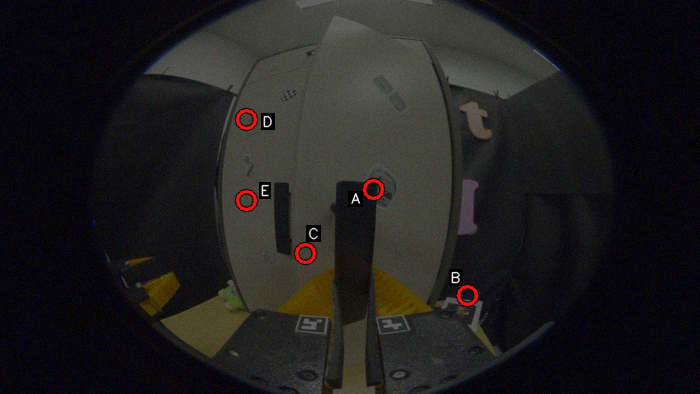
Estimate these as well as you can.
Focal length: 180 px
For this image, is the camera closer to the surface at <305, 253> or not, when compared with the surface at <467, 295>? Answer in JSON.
{"value": true}
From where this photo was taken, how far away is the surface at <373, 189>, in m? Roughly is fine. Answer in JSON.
{"value_m": 0.11}
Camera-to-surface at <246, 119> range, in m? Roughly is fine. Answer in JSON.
{"value_m": 0.34}
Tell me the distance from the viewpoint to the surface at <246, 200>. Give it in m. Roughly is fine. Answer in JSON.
{"value_m": 0.35}
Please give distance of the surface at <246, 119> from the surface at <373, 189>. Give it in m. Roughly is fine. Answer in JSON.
{"value_m": 0.42}
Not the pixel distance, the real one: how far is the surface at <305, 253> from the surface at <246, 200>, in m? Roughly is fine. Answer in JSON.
{"value_m": 0.19}
